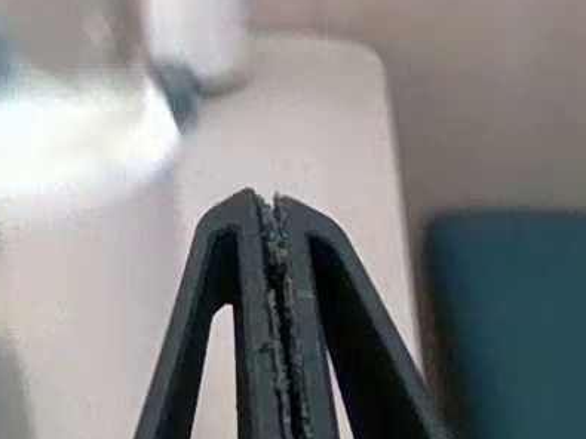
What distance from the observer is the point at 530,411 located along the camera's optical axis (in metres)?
1.160

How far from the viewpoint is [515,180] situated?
5.258ft

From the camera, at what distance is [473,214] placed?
1594 millimetres

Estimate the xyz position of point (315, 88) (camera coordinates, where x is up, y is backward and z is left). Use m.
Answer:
(0.175, -1.297, -0.023)

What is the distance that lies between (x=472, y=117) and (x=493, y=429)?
1.870 feet

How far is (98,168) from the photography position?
49.0cm

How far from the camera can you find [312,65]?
4.473 ft

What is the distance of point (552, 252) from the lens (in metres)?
1.480

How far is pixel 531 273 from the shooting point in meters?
1.429

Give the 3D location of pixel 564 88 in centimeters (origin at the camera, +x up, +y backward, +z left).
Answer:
(19.8, -151.8, -40.3)

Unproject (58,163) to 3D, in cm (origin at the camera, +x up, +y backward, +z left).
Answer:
(2.9, -48.5, 12.2)

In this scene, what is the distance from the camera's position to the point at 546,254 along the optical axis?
147.0 cm

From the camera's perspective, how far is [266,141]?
114.7 centimetres
